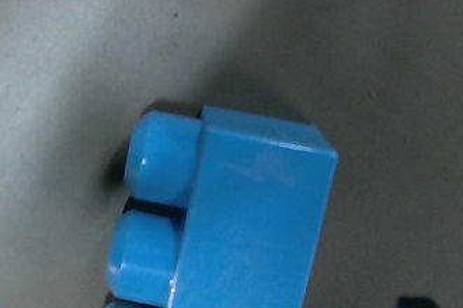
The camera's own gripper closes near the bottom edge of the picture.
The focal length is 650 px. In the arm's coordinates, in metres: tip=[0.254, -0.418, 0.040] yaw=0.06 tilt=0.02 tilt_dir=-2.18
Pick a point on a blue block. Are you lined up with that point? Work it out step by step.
Blue block: at (212, 284)
Spot straight below the gripper: (194, 263)
Gap right in the picture ≈ 0.006 m
Gap up in the picture ≈ -0.006 m
Picture right, in the arm's axes = (cos(yaw), sin(yaw)) = (cos(0.06), sin(0.06)) = (0.998, 0.060)
Picture up, in the arm's axes = (-sin(yaw), cos(yaw)) = (-0.060, 0.998)
Move = gap right · picture right + gap up · picture up = 0.006 · (0.998, 0.060) + (-0.006) · (-0.060, 0.998) = (0.006, -0.006) m
Target = tip + move = (0.254, -0.418) + (0.006, -0.006) = (0.260, -0.424) m
Distance to move = √(0.006² + (-0.006)²) = 0.008 m
Lined up (within 0.02 m)? 0.008 < 0.02, so yes
